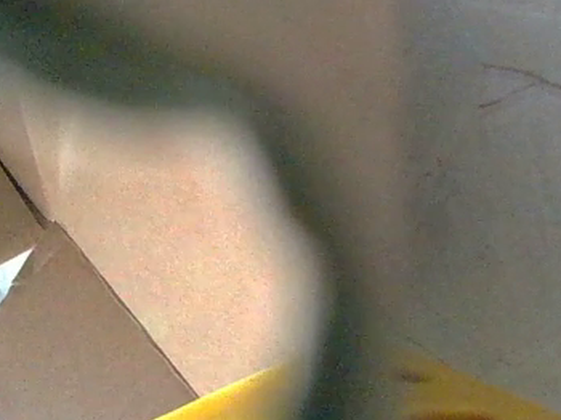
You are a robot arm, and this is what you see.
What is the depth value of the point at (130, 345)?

Approximately 19.6 centimetres.

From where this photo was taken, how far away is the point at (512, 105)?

Roughly 6.7 centimetres.

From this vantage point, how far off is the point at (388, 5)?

Its depth is about 7.4 centimetres.

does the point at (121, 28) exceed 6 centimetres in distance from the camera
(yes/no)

Yes.

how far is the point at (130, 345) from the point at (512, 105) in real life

About 15.5 centimetres.

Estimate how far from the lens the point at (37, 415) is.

Around 19.1 centimetres.

